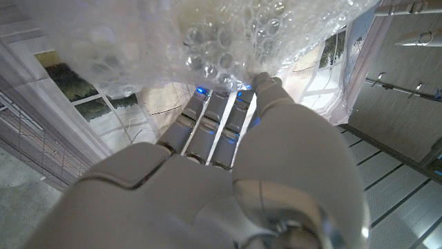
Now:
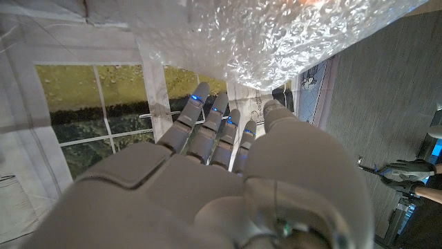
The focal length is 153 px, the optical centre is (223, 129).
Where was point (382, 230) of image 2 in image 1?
[420, 155]
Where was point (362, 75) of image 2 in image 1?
out of view
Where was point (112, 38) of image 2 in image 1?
out of view
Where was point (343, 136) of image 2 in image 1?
[406, 59]
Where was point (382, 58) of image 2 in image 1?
out of view
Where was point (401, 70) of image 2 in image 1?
out of view
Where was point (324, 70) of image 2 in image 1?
out of view
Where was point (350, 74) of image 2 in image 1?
out of view
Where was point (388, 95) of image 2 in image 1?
out of view
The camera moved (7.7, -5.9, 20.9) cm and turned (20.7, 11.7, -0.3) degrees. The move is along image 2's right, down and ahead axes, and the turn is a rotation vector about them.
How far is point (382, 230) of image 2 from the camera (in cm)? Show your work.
Match in image 1: (420, 155)
Lens distortion: small, but non-square pixels can throw off triangulation
Depth by eye ≈ 145.8 cm
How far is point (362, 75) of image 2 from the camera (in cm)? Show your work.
Match in image 1: out of view, so can't triangulate
Depth by eye ≈ 137.4 cm
